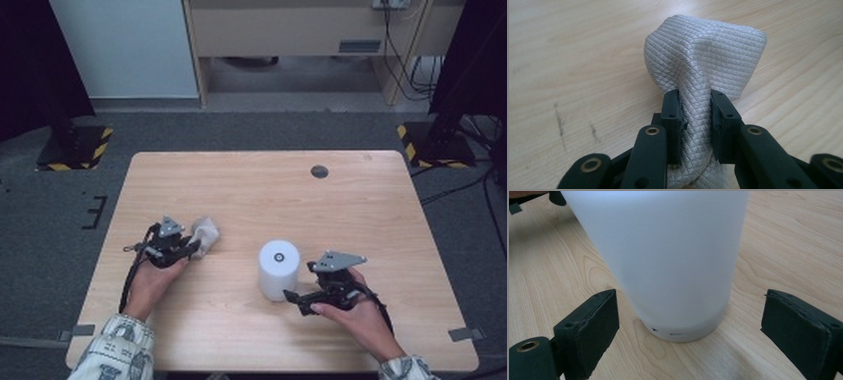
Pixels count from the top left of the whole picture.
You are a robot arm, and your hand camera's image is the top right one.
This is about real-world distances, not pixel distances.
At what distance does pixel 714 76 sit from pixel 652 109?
5.7 cm

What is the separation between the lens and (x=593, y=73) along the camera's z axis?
0.151 m

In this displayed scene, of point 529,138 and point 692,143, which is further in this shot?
point 529,138

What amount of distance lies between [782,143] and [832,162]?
69mm

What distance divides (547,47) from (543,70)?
0.030 m

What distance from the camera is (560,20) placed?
18.7 centimetres

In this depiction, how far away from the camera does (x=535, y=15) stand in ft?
0.628

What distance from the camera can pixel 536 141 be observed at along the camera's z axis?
4.69 inches

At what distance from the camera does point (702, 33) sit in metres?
0.094

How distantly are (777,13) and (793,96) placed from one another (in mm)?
115

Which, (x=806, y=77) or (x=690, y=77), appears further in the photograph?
(x=806, y=77)

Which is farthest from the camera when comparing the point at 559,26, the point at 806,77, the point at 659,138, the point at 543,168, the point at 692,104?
the point at 559,26

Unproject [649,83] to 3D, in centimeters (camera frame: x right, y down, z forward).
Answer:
(-2.2, -0.9, 14.6)

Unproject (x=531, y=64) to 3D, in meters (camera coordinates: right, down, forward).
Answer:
(-0.132, -0.027, 0.155)

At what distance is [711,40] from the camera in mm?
95

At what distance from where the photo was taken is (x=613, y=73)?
0.151m

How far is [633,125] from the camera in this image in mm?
127

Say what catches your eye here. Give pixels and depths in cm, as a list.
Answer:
- bunched grey quilted cloth (698,74): 9.2 cm
